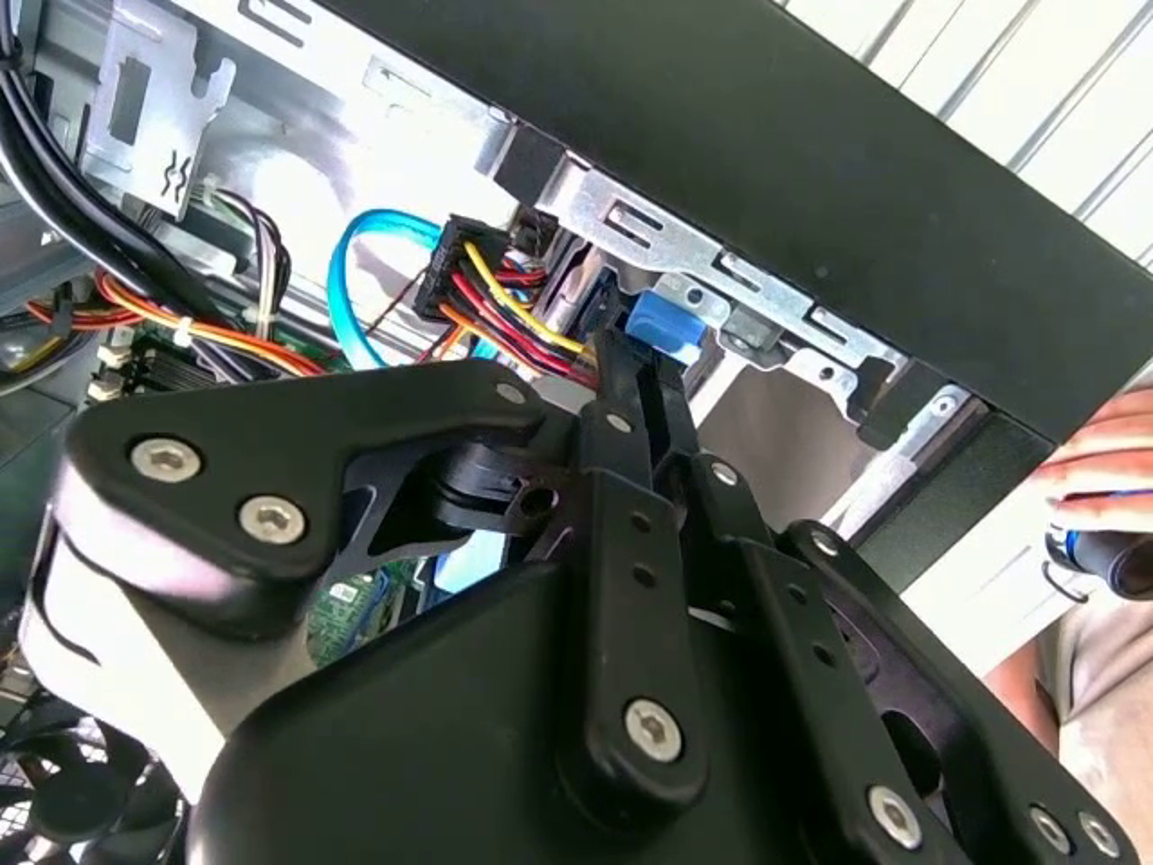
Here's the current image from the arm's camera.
**real length of the blue carrier? Report lengths in cm.**
1.7

**Along the viewing direction, how far away is the blue carrier? Report lengths in cm.**
15.2

**Teleop here, how wide is the blue carrier so I can set the jaws? Report lengths in cm.**
1.0

